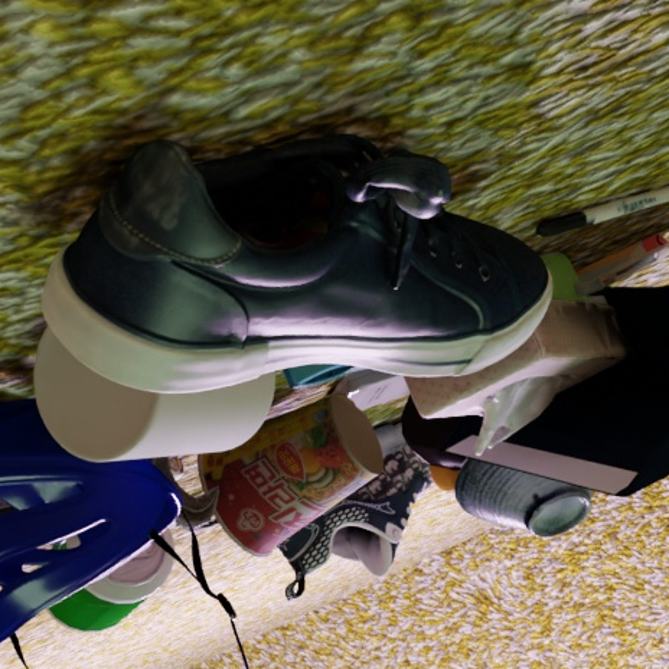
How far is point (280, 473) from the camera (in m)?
0.932
